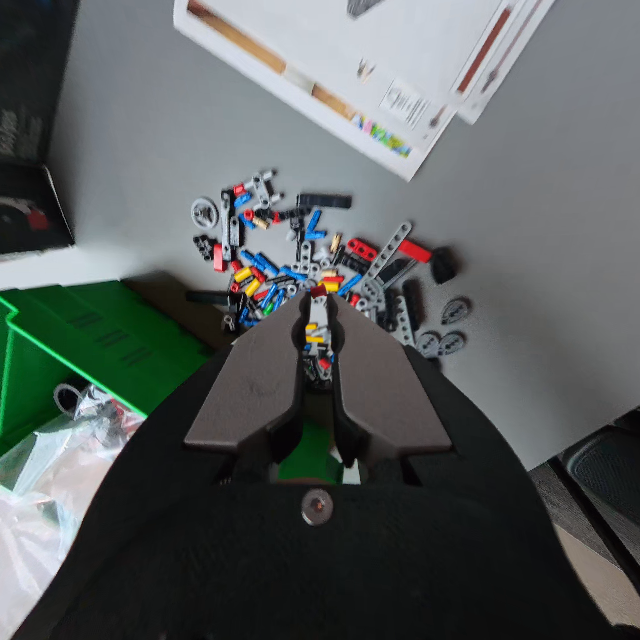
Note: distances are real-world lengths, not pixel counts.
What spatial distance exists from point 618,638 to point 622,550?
2.596 ft

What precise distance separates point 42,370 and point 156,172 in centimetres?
21.6

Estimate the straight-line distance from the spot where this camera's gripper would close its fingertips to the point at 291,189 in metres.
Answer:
0.099

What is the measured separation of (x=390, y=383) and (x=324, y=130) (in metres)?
0.181

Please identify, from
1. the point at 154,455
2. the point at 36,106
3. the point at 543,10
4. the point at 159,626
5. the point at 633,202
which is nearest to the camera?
the point at 159,626

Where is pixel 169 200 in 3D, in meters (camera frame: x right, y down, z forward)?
(-0.127, -0.101, 0.226)

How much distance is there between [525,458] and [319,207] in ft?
0.911

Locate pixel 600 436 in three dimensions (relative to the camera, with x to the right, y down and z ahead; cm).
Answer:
(26.7, 11.1, 25.5)

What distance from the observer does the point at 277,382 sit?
0.264 feet

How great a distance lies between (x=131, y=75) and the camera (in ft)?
0.646

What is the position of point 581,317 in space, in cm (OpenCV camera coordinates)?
(18.4, -0.2, 18.9)

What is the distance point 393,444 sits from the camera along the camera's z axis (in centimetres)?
6.4

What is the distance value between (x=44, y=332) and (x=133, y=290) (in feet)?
0.327

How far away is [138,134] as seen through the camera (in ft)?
0.693

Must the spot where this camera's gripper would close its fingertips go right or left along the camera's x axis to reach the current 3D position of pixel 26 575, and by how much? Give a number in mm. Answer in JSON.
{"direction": "left", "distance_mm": 216}

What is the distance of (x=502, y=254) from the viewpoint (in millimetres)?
186

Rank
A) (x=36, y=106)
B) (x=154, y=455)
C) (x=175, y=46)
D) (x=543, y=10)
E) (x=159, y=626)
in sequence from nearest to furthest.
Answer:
1. (x=159, y=626)
2. (x=154, y=455)
3. (x=543, y=10)
4. (x=175, y=46)
5. (x=36, y=106)

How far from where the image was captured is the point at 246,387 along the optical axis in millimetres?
79

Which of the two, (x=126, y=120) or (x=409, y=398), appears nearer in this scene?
(x=409, y=398)

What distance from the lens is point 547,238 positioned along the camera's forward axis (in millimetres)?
177

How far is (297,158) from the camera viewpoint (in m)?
0.193

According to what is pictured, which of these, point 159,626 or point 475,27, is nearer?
point 159,626

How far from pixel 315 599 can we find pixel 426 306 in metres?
0.198

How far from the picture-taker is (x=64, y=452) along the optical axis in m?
0.224

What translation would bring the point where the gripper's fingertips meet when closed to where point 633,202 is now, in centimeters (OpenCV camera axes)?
(18.8, -5.6, 0.9)

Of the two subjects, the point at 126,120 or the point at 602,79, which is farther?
the point at 126,120

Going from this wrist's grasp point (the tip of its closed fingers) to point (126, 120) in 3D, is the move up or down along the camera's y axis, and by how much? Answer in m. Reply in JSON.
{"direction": "up", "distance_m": 0.140}
